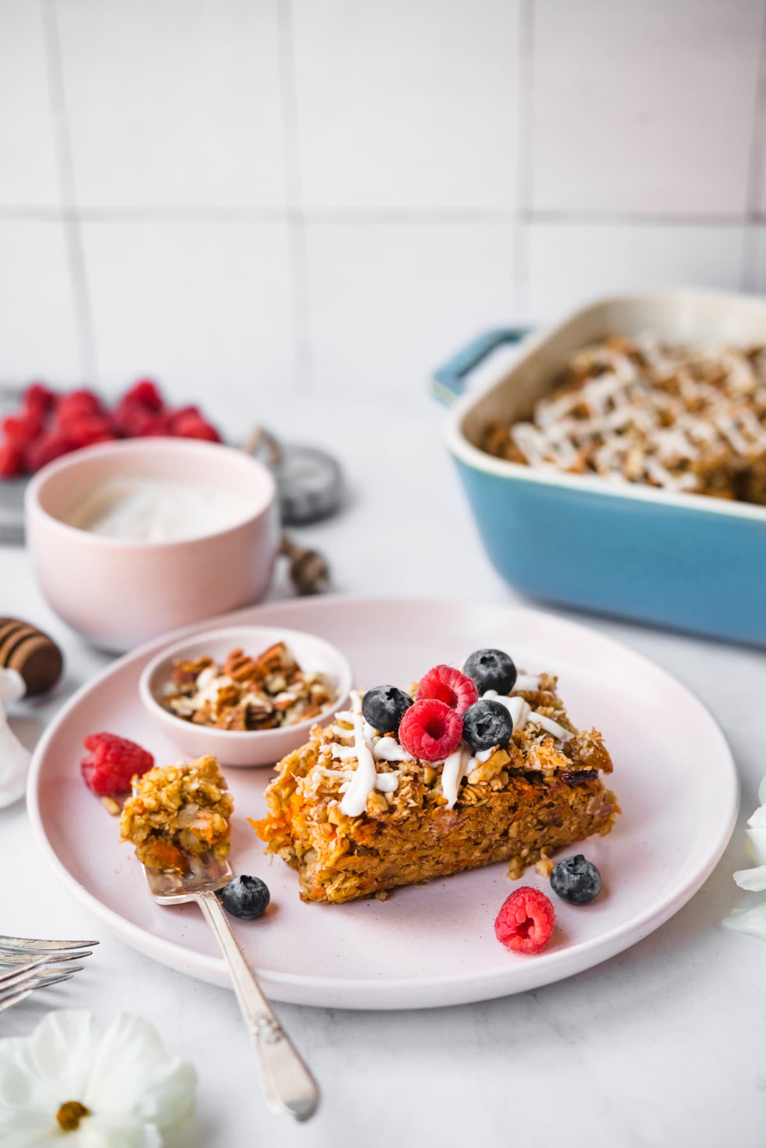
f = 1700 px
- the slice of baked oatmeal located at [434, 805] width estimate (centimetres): 6
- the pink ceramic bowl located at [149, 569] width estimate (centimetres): 9
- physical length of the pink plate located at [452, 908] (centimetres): 22
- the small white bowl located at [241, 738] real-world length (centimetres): 8
